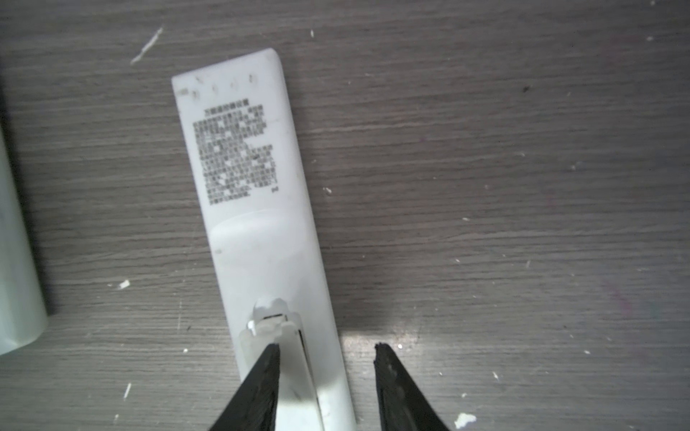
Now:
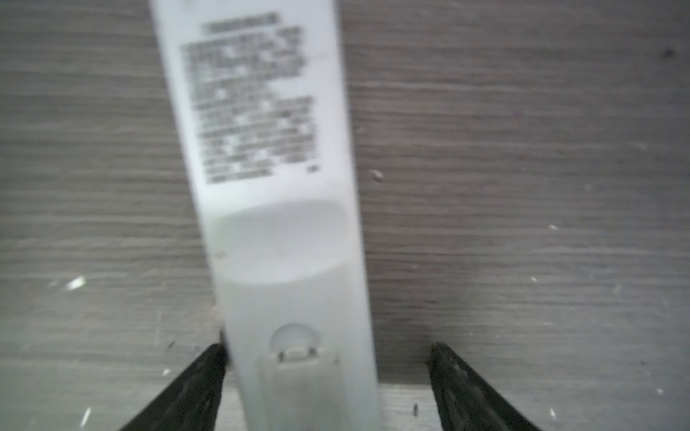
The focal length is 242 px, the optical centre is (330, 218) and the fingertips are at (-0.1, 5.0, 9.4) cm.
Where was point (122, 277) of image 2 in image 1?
[156, 277]
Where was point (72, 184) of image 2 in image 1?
[124, 214]
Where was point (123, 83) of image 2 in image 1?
[158, 146]
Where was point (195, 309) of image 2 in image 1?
[206, 299]
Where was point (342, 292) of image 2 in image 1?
[300, 270]
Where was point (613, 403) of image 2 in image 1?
[547, 365]
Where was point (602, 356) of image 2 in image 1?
[528, 322]
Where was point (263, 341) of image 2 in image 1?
[248, 310]
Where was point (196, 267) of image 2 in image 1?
[206, 267]
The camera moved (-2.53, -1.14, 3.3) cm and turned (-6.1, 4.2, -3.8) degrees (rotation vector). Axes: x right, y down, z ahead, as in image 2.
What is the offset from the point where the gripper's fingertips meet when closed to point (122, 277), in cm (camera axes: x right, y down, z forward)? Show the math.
Match in image 1: (156, 277)
Lens distortion: small
With the camera's turn undone = (156, 277) rotated by (6.1, -4.2, 3.8) degrees = (128, 240)
Shift in y = 240 - 277 = -37 px
Pixels from centre = 240 - 218 = 22 px
Depth = (focal length · move down - pixels from centre · move ahead) / shift = (242 · (-1.14) - 22 · 3.3) / (-37) = (-275.88 - 72.6) / (-37) = -348.48 / (-37) = 9.4 cm
Right of the camera ≈ -8.1 cm
Down from the camera ≈ 2.1 cm
From the fingertips = (right, down, depth) - fingertips = (-8.1, 2.1, 9.4) - (-0.1, 5.0, 9.4) = (-8.0, -2.9, 0.0) cm
Between the fingers? no
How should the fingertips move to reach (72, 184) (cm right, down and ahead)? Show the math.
Match in image 1: (124, 214)
Lens distortion: small, but non-square pixels can throw off triangulation
Estimated depth ≈ 8.7 cm
Right of the camera = (x - centre x) · depth / focal length = (72 - 330) · 8.7 / 242 = -9.3 cm
Down from the camera = (y - centre y) · depth / focal length = (184 - 218) · 8.7 / 242 = -1.2 cm
From the fingertips = (right, down, depth) - fingertips = (-9.3, -1.2, 8.7) - (-0.1, 5.0, 9.4) = (-9.2, -6.2, -0.7) cm
Between the fingers? no
